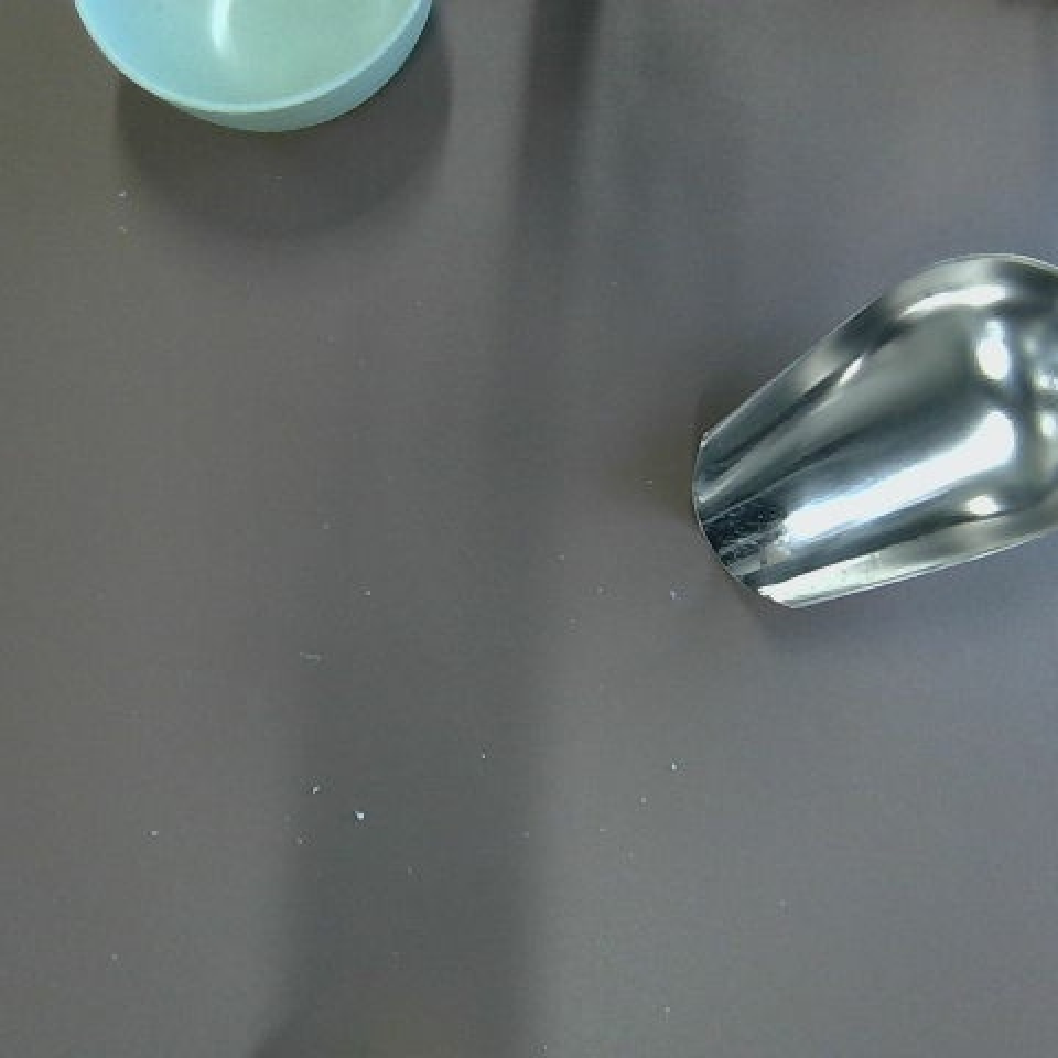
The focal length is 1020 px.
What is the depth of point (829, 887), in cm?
36.7
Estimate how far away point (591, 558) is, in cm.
38.3
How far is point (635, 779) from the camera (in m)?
0.375
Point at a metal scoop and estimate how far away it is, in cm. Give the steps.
Position in the image: (924, 441)
Opposite edges: (931, 267), (1014, 546)
Span in the image = √((1014 − 931)² + (546 − 267)²) = 291 px
Real span ≈ 10.1 cm
Depth = focal length × real span / span in the image = 1020 × 10.1 / 291 = 35.4 cm
